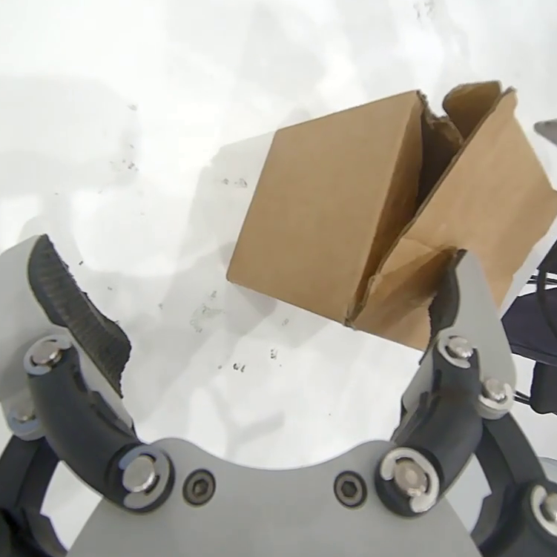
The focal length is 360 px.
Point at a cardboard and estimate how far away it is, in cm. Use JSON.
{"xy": [366, 198], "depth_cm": 11.2}
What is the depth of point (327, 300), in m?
0.11
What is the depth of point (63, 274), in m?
0.10
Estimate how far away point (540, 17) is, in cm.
33.5
